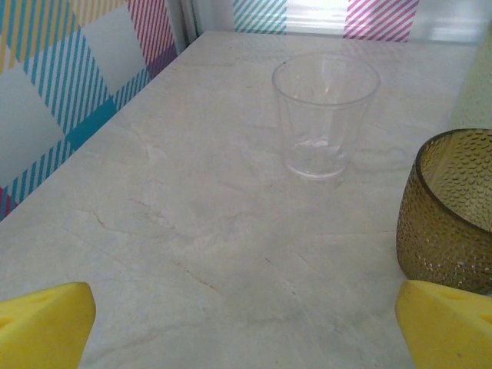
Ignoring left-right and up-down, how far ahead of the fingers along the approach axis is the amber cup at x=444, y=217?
41 mm

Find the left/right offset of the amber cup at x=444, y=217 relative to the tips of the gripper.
86 mm to the right

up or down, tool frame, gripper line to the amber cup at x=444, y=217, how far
4 mm up

